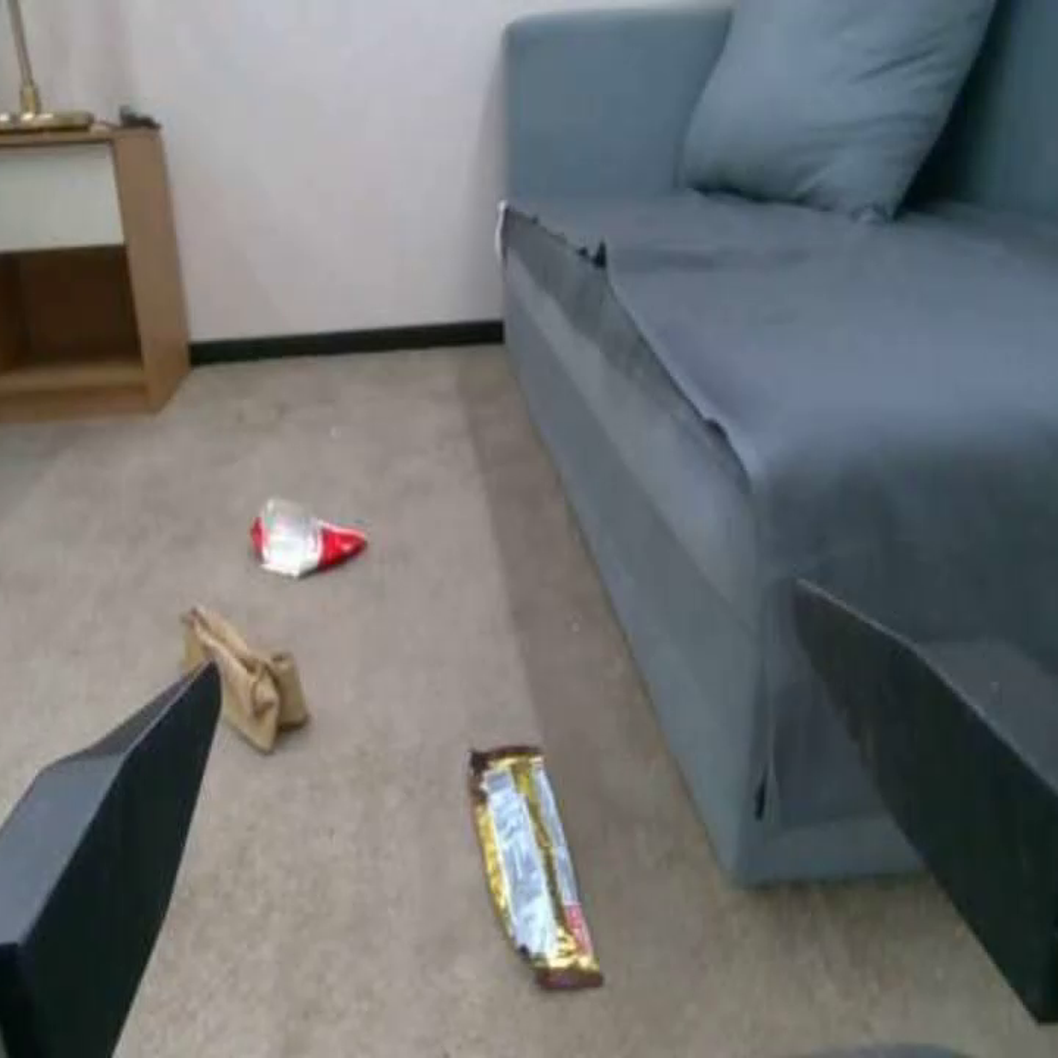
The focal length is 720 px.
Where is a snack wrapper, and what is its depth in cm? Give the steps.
Location: (529, 869)
Edges: (497, 750), (560, 989)
Size in the image = sqrt((560 - 497)^2 + (989 - 750)^2) = 247 px
Real size ≈ 19.3 cm
Depth = focal length * real size / size in the image = 720 * 19.3 / 247 = 56.3 cm
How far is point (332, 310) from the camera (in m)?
1.811
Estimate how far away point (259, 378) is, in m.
1.707
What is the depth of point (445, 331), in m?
1.849
